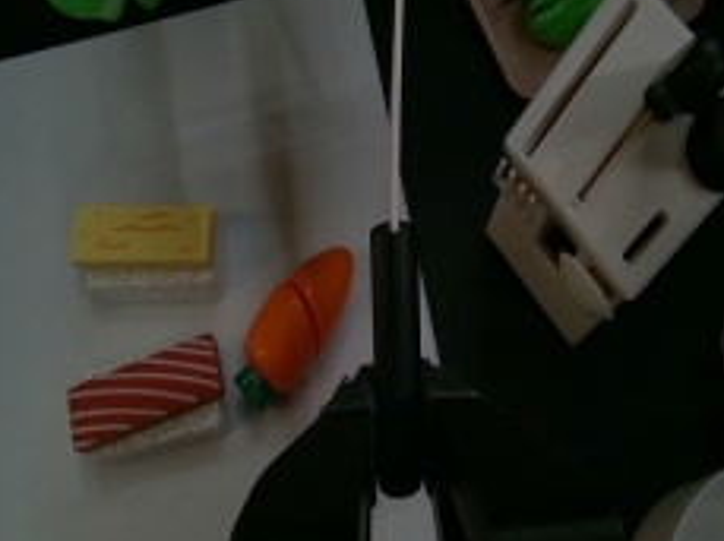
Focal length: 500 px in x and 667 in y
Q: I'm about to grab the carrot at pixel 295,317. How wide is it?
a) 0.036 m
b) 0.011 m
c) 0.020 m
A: a
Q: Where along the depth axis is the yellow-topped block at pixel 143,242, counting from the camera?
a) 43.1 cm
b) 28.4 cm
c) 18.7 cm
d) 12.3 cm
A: b
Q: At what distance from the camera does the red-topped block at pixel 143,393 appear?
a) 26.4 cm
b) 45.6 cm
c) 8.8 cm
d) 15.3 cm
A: a
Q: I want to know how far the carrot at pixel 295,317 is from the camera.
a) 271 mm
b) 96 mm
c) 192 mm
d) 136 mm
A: a
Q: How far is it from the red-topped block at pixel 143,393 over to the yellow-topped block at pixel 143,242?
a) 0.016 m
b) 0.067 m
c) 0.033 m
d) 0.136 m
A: b
